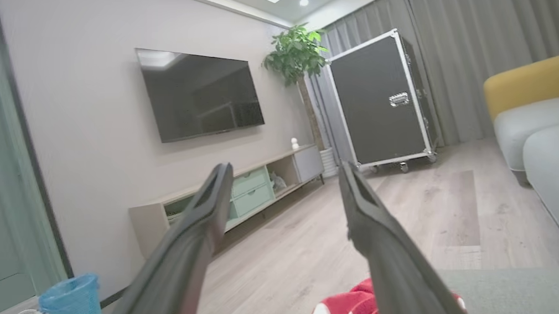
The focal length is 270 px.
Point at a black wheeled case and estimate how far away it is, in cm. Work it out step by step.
Location: (379, 101)
Edges: (351, 47), (390, 163)
Apparent size = sqrt((390 - 351)**2 + (163 - 47)**2) = 122 px
Real size ~ 119.2 cm
Depth = focal length * real size / apparent size = 270 * 119.2 / 122 = 263.8 cm
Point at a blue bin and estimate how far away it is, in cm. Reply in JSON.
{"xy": [71, 305], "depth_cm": 126.6}
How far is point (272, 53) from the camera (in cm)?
326.8
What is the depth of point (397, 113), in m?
2.523
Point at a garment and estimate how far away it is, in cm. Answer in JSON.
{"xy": [341, 313], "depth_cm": 32.4}
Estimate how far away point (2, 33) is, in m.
1.429
